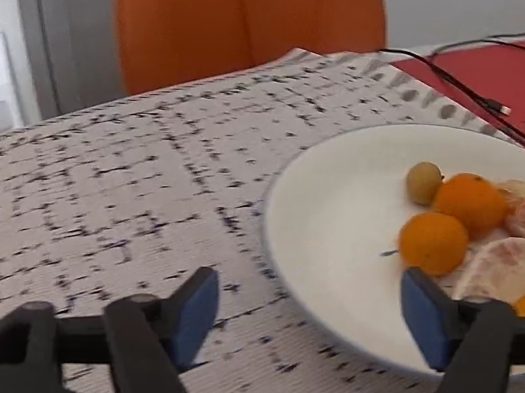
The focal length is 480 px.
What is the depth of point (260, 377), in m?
0.208
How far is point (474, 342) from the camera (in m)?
0.080
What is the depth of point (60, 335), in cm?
8.1
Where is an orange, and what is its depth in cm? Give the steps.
Position in the image: (433, 240)
Edge pixels: (401, 227), (464, 257)
Apparent size = sqrt((464 - 401)^2 + (257 - 227)^2) = 70 px
Real size ≈ 3.7 cm
Depth = focal length * real size / apparent size = 480 * 3.7 / 70 = 25.4 cm
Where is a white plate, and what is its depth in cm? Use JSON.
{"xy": [336, 211], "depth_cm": 28.9}
